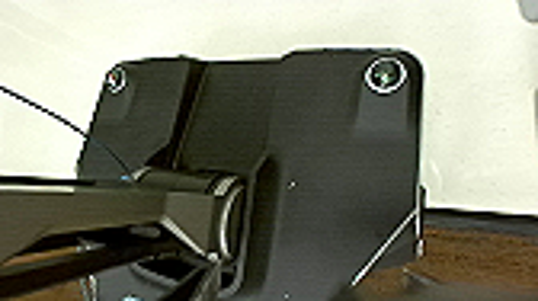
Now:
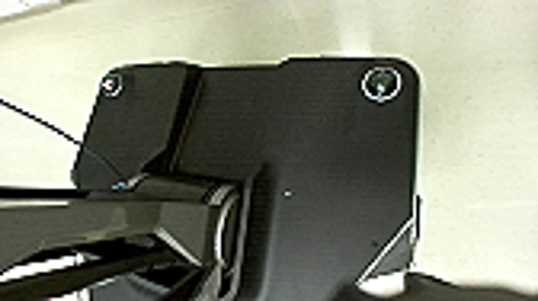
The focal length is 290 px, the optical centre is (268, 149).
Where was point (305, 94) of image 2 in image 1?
[308, 86]
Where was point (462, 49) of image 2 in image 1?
[467, 41]
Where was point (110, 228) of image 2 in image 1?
[115, 216]
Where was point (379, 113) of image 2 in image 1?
[382, 104]
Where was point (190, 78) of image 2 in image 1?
[193, 72]
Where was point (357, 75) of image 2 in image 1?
[360, 66]
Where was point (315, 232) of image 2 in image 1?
[319, 223]
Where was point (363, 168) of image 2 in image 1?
[367, 159]
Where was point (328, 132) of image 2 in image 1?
[331, 124]
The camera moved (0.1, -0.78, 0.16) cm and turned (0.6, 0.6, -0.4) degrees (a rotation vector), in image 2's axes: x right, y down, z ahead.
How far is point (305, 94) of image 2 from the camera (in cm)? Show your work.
In image 1: (308, 86)
Lens distortion: small
With the camera's turn undone = (308, 86) rotated by (-0.6, -0.6, 0.4) degrees = (305, 90)
Parallax in y = 90 - 94 = -4 px, too small to triangulate
Estimated depth ~ 46.9 cm
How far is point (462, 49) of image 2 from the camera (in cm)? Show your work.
In image 1: (467, 41)
Lens distortion: small
With the camera's turn undone = (467, 41) rotated by (-0.6, -0.6, 0.4) degrees = (463, 47)
Parallax in y = 47 - 49 = -2 px, too small to triangulate
Estimated depth ~ 66.5 cm
